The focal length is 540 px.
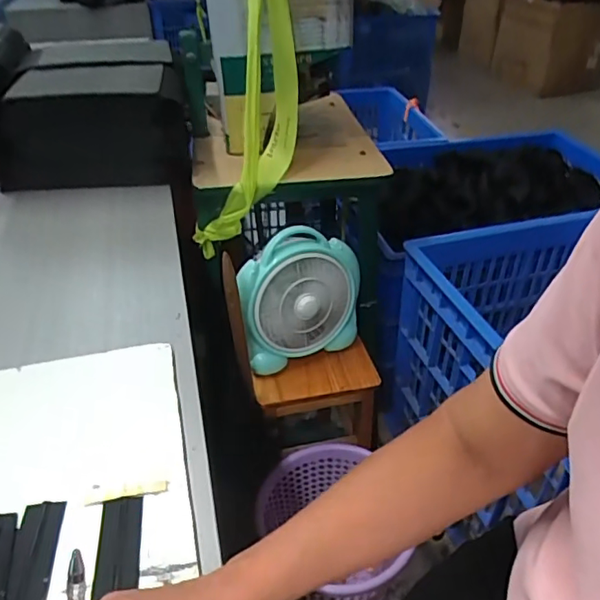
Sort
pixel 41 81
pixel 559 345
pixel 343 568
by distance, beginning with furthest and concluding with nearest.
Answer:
pixel 41 81
pixel 343 568
pixel 559 345

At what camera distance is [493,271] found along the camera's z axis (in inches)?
44.68

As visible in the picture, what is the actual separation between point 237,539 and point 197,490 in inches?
27.09

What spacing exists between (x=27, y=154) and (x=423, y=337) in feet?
2.479

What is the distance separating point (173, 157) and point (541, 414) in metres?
0.686

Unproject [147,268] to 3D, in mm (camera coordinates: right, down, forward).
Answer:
(-198, -42, 706)

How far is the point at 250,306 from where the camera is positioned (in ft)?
2.948

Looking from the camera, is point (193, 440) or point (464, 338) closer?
point (193, 440)

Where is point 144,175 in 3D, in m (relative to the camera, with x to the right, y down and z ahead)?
(-0.252, -0.203, 0.884)

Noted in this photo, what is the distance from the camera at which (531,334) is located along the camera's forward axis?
0.339 metres

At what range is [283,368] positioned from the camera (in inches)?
38.32

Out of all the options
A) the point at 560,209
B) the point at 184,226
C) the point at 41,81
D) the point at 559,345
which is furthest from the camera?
the point at 560,209

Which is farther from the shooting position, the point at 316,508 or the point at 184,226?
the point at 184,226

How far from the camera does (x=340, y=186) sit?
0.913 m

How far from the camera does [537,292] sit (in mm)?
1204

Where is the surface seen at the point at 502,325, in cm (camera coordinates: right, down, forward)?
(45.4, 5.6, 121.9)

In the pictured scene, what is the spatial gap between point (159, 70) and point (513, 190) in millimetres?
1122

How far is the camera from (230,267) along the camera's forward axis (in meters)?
0.773

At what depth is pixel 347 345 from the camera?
1.023 meters

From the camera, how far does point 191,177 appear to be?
89.0 cm

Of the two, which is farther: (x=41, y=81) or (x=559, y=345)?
(x=41, y=81)

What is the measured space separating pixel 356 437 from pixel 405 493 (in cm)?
69.1

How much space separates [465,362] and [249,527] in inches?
21.36
